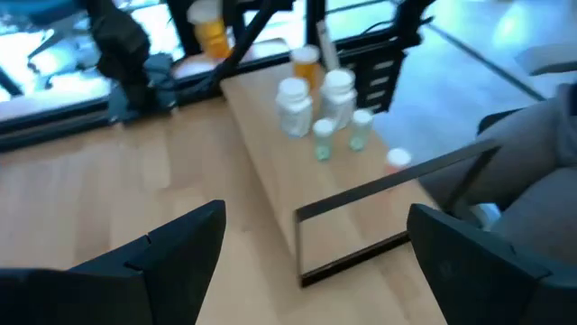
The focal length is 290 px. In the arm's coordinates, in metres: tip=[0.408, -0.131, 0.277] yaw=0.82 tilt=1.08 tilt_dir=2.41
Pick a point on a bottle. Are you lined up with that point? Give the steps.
Bottle: pixel (293, 97)
Going straight down, the gripper lands: below the picture
Error right in the picture ≈ -0.012 m
Error up in the picture ≈ 0.280 m
Picture right, in the arm's axes = (cos(yaw), sin(yaw)) = (cos(0.82), sin(0.82)) = (0.682, 0.731)
Picture up, in the arm's axes = (-sin(yaw), cos(yaw)) = (-0.731, 0.682)
Move = error right × picture right + error up × picture up = -0.012 × (0.682, 0.731) + 0.280 × (-0.731, 0.682) = (-0.213, 0.182) m
New position = tip + move = (0.408, -0.131) + (-0.213, 0.182) = (0.195, 0.051) m
Length of the move = √((-0.213)² + 0.182²) = 0.280 m
Lined up (within 0.02 m)? 0.280 ≥ 0.02, so no
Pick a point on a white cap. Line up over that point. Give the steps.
White cap: pixel (398, 156)
Going straight down, the gripper lands: below the picture
Error right in the picture ≈ 0.113 m
Error up in the picture ≈ 0.185 m
Picture right, in the arm's axes = (cos(yaw), sin(yaw)) = (cos(0.82), sin(0.82)) = (0.682, 0.731)
Picture up, in the arm's axes = (-sin(yaw), cos(yaw)) = (-0.731, 0.682)
Move = error right × picture right + error up × picture up = 0.113 × (0.682, 0.731) + 0.185 × (-0.731, 0.682) = (-0.058, 0.209) m
New position = tip + move = (0.408, -0.131) + (-0.058, 0.209) = (0.350, 0.078) m
Length of the move = √((-0.058)² + 0.209²) = 0.217 m
Lined up before the move (within 0.02 m)? 0.217 ≥ 0.02, so no
